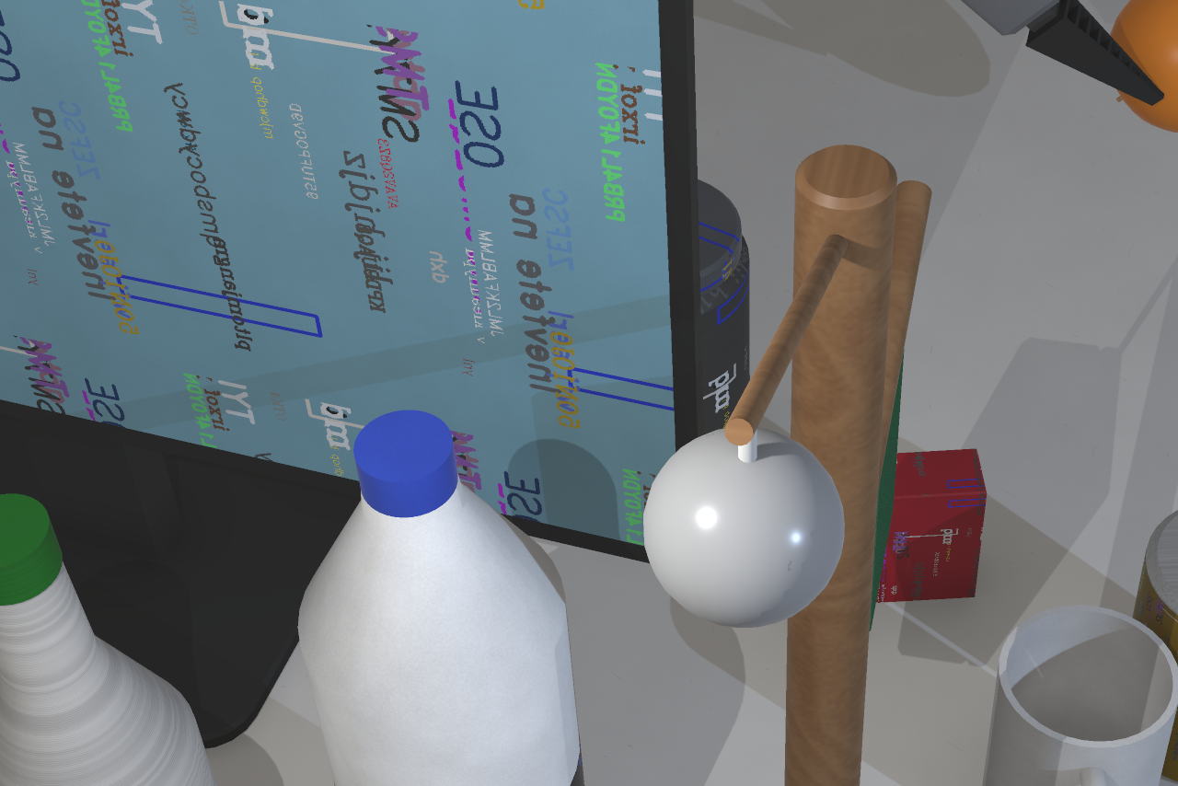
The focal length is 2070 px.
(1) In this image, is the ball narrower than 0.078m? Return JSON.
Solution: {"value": true}
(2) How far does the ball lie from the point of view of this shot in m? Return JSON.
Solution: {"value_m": 0.390}
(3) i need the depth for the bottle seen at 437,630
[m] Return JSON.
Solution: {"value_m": 0.638}
